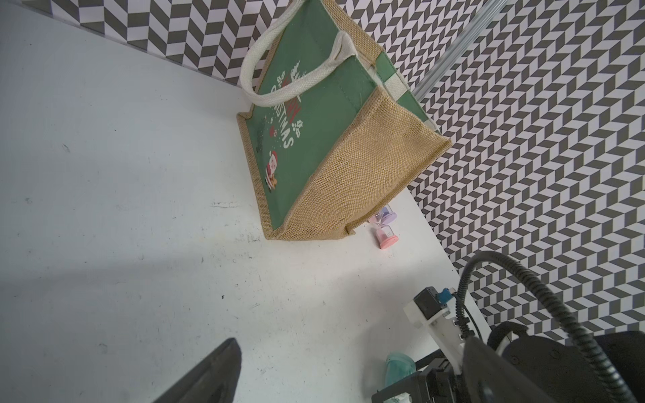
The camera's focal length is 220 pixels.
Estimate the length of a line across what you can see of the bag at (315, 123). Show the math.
Physical size ≈ 31.2 cm
Edges: (252, 180), (388, 58)
Apparent size = sqrt((388 - 252)^2 + (180 - 58)^2) = 183 px
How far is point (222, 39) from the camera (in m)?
0.41
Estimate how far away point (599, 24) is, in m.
0.49
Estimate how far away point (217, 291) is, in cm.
24.8
